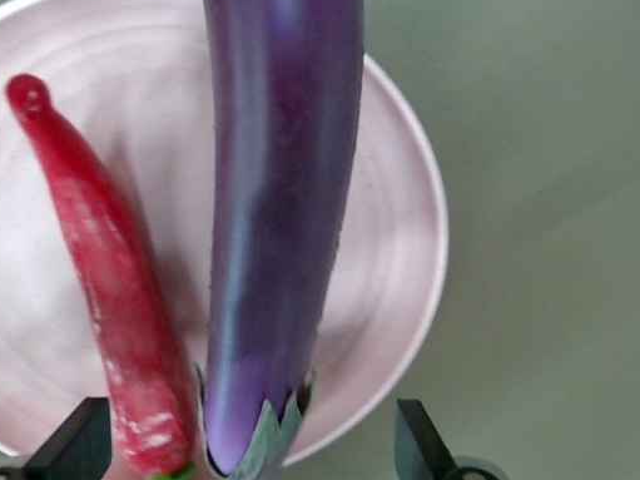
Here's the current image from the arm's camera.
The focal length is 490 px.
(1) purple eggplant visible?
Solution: Yes
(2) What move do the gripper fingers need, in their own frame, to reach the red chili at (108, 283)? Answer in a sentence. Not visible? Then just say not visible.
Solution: The fingertips will meet the red chili at (108, 283) after a gripper-frame move of 50 millimetres left, 42 millimetres up and 4 millimetres forward.
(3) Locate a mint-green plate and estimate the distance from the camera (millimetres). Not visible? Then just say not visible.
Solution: not visible
